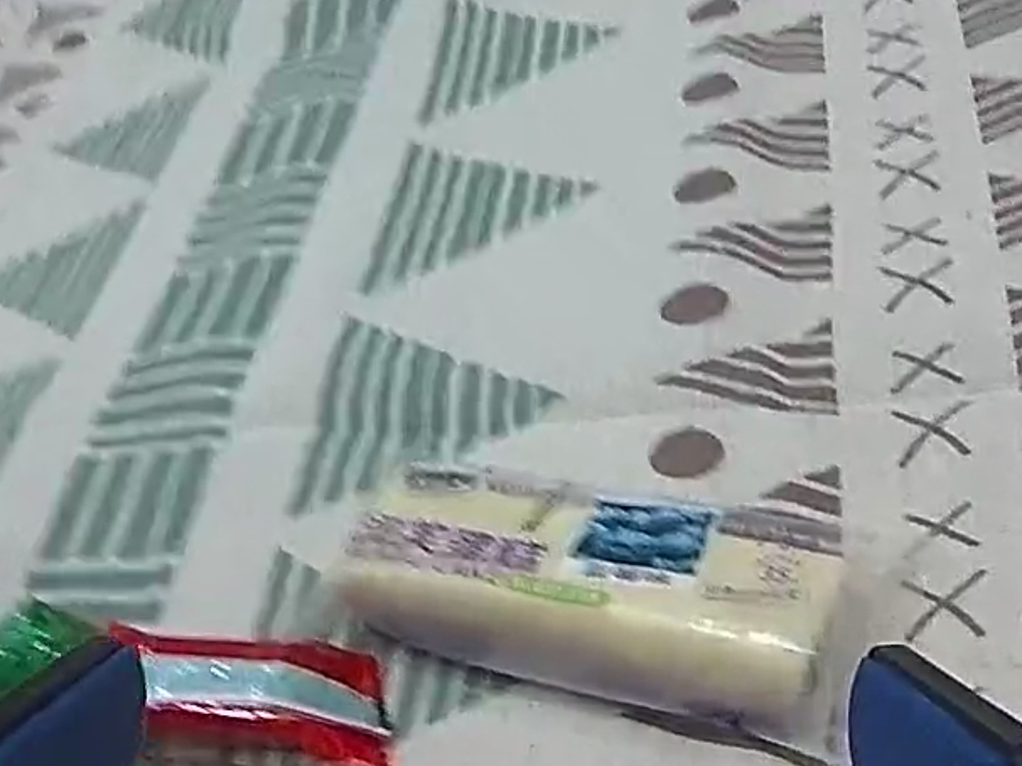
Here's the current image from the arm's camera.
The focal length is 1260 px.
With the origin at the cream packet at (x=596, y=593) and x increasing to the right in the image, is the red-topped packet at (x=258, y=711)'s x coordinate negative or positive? negative
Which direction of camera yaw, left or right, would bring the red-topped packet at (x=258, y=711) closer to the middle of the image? left
